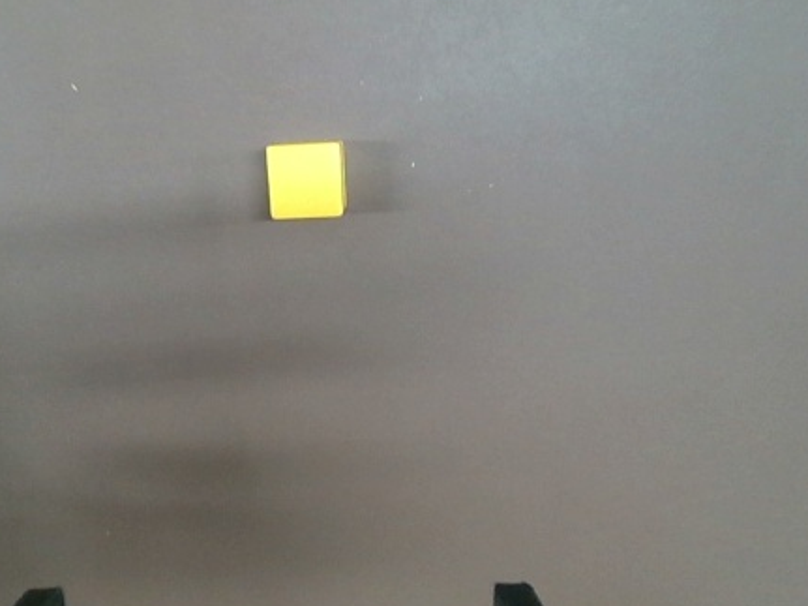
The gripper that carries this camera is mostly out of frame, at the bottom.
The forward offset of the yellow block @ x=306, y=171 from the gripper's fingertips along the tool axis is 36 cm.
